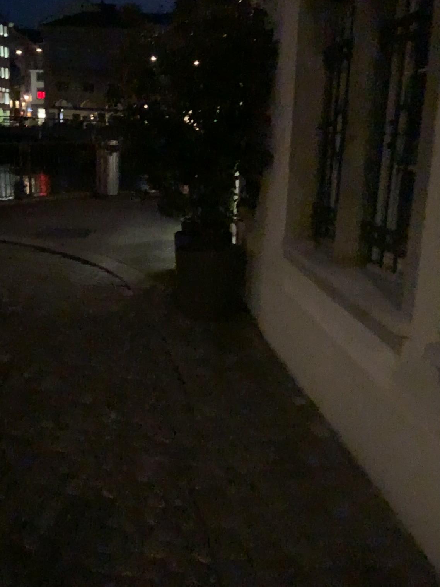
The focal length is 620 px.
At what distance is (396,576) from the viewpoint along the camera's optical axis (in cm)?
195

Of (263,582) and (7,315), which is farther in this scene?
(7,315)

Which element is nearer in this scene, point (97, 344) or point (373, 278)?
point (373, 278)

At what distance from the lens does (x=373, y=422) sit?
2.48 m

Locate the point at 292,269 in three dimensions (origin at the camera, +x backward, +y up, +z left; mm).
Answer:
(-3653, 144, -426)

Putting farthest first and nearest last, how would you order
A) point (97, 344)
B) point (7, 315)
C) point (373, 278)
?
point (7, 315) > point (97, 344) > point (373, 278)

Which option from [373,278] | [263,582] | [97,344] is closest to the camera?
[263,582]

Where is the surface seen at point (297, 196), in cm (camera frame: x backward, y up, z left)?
(-389, 61, -49)

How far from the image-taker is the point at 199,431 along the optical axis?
2.93m

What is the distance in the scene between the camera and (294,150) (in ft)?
12.9

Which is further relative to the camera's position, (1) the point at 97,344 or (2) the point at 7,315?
(2) the point at 7,315

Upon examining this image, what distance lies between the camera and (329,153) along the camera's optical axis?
11.3 feet

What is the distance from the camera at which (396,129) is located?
2.55 metres

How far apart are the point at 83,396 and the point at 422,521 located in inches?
72.2

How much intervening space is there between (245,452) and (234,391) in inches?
27.7

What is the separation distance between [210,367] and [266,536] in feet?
5.48

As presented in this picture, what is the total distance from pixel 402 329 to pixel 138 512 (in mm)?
1159

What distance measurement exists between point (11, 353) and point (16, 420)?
1.00 meters

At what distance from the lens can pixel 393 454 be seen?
2.28m

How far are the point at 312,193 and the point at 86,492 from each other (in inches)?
86.0

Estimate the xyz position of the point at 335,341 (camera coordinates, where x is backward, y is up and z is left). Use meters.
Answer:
(-2.89, -0.22, -0.54)

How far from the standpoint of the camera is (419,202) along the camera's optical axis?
238 cm

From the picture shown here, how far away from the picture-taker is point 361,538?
2.13 metres
